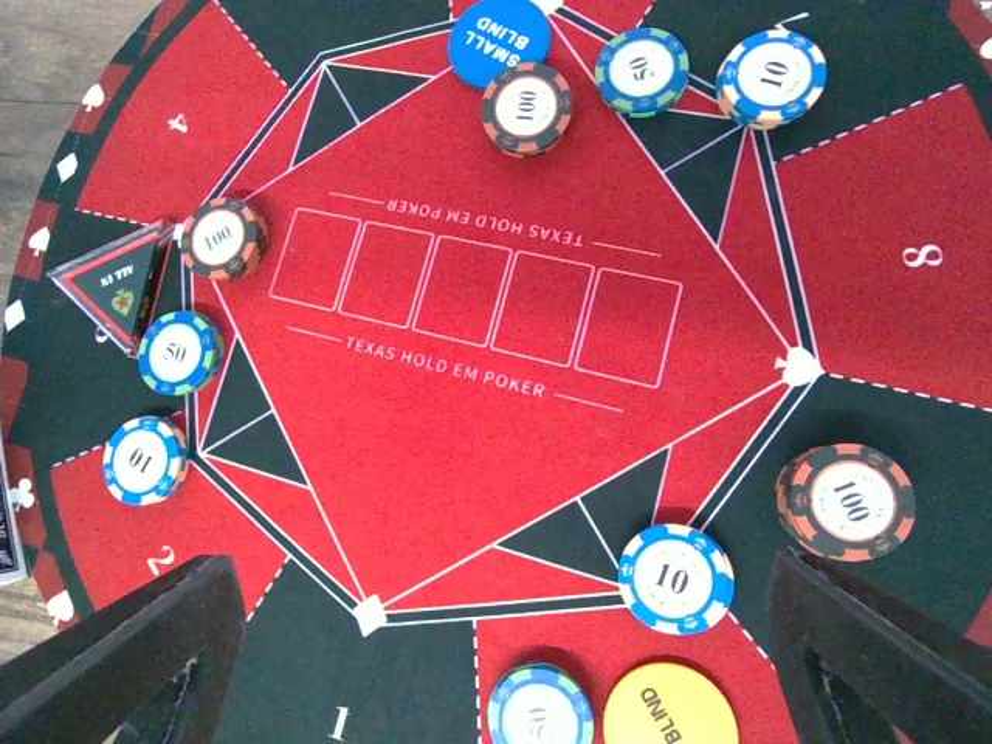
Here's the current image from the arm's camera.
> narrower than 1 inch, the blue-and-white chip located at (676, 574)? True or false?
False.
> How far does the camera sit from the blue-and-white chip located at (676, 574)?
Around 8.9 inches.
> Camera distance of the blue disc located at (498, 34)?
Around 11.1 inches.
